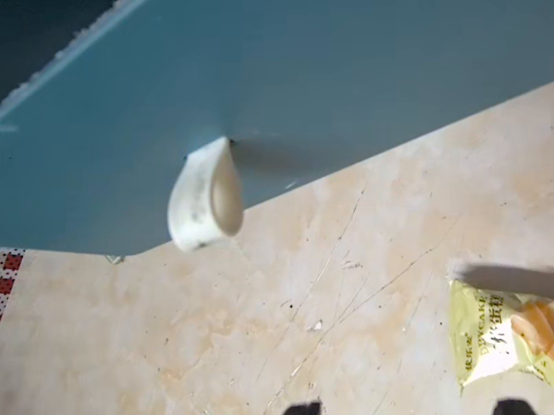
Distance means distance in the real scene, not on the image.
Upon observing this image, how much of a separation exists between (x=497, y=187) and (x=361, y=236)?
3.87 inches

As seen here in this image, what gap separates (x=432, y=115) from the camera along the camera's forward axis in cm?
10.8

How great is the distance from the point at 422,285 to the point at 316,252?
0.090 metres

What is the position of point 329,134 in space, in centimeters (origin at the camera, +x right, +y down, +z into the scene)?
(1.4, -1.7, 11.6)

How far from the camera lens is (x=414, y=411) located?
10.11 inches

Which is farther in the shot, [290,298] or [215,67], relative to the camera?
[290,298]

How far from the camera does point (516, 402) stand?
0.275 feet

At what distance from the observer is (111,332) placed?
0.502 m

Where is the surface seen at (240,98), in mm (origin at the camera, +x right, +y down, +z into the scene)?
(-6, -21, 101)

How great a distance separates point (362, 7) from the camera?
74mm

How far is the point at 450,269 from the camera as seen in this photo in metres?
0.257

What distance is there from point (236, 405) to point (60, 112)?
29.6cm

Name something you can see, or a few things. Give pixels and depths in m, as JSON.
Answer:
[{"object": "yellow cookie", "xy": [528, 328], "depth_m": 0.192}]

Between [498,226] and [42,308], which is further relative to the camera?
[42,308]

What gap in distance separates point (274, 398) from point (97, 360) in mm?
236

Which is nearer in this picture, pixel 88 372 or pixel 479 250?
pixel 479 250

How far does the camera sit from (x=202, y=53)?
87 millimetres

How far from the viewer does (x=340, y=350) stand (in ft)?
0.993
